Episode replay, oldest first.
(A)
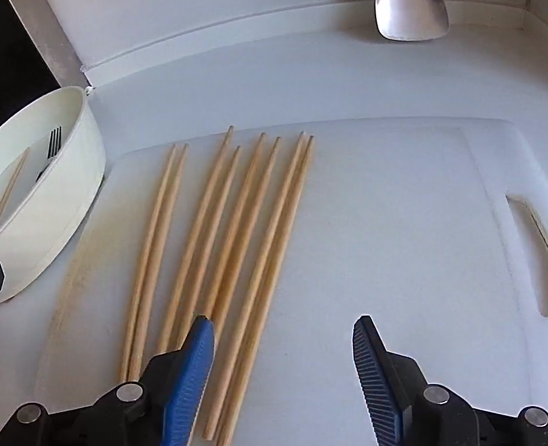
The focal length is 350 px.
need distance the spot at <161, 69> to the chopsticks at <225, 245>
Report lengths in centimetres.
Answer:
~39.1 cm
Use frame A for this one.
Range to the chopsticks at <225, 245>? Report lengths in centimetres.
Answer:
~22.9 cm
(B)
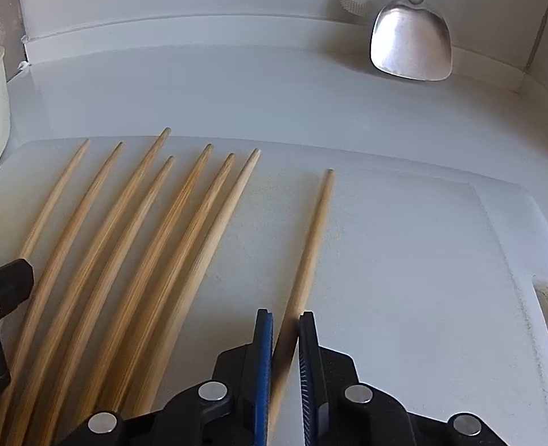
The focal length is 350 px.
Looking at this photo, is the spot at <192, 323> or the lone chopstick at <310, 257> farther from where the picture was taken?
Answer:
the lone chopstick at <310, 257>
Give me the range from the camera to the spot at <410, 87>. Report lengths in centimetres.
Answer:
~33.4 cm
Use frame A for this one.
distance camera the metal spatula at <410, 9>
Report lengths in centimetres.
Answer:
~34.9 cm
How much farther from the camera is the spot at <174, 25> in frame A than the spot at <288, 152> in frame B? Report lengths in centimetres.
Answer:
25.2 cm
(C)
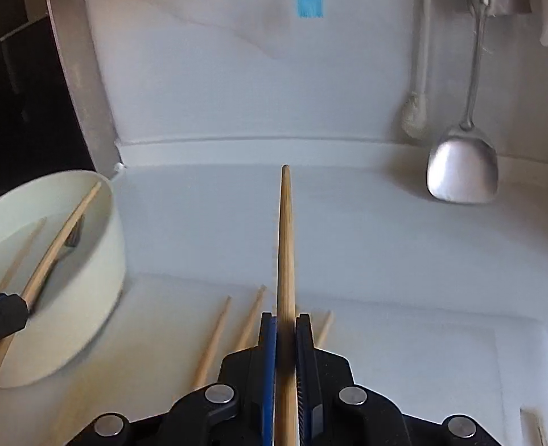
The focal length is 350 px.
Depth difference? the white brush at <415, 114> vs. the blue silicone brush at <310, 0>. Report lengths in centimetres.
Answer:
~9.6 cm
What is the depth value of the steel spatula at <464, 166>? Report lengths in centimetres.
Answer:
~36.8 cm
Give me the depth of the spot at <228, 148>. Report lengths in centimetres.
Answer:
~50.9 cm
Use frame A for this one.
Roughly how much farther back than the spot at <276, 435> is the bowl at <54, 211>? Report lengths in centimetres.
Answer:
~10.5 cm
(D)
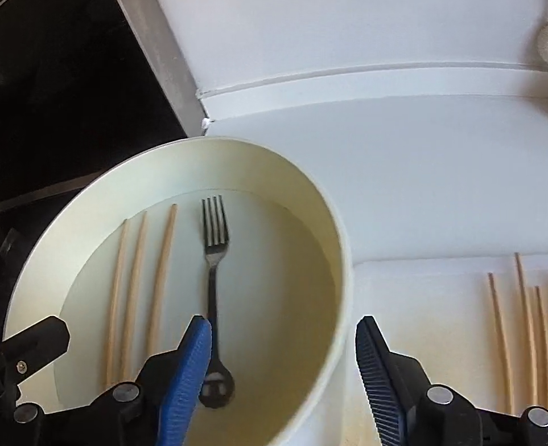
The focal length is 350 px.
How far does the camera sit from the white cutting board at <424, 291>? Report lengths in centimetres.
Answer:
~23.1 cm
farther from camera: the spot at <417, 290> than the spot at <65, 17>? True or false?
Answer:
false
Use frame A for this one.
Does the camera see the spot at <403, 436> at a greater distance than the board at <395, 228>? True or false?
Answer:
false
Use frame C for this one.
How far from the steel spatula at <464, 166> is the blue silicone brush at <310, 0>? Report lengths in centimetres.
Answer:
~25.5 cm
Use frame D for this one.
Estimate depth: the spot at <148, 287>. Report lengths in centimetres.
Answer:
~28.0 cm
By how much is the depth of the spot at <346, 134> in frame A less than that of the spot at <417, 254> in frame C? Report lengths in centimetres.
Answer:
5.3 cm
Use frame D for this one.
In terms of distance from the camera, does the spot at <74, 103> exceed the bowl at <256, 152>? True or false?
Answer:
true
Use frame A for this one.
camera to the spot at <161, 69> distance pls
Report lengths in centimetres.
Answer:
~48.9 cm
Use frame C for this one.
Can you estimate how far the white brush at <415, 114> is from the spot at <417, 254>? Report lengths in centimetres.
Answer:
~19.4 cm
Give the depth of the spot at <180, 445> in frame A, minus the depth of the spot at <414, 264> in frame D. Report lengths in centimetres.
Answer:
-17.5 cm
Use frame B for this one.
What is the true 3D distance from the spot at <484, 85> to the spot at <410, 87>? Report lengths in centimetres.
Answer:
~16.0 cm
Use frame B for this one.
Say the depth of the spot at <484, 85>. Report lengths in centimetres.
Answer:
~39.0 cm
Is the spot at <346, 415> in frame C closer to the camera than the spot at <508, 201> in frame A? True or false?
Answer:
true
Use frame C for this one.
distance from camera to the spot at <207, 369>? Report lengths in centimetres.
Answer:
~24.4 cm
